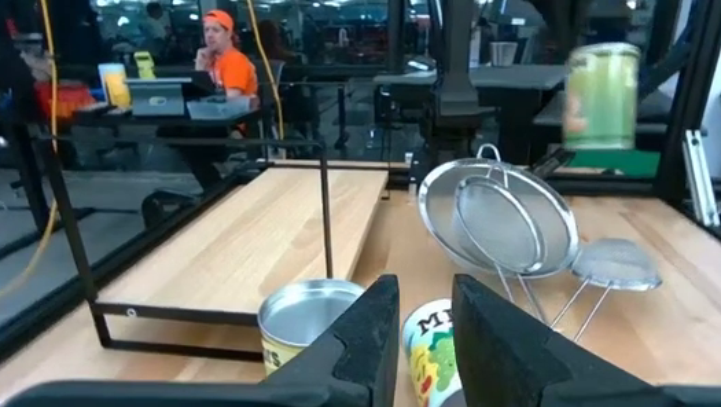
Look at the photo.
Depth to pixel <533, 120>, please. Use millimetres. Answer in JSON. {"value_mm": 1006}
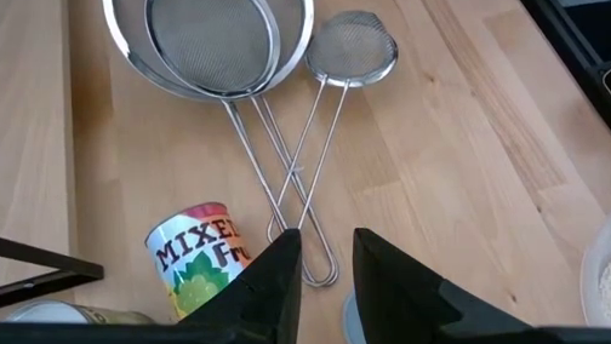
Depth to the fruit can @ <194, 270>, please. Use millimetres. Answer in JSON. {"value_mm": 249}
